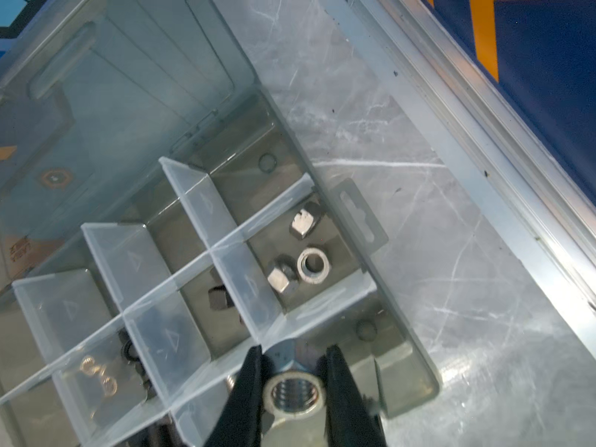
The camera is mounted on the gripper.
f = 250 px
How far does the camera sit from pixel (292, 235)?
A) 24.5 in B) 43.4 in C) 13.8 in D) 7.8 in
D) 7.8 in
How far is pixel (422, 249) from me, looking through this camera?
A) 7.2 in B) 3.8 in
A) 7.2 in
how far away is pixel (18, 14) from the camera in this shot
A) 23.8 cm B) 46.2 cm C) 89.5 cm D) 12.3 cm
A) 23.8 cm
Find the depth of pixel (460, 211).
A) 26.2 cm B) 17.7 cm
B) 17.7 cm
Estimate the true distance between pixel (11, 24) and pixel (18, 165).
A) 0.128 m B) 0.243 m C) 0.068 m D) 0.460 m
A) 0.128 m
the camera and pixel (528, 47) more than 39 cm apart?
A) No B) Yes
A) No
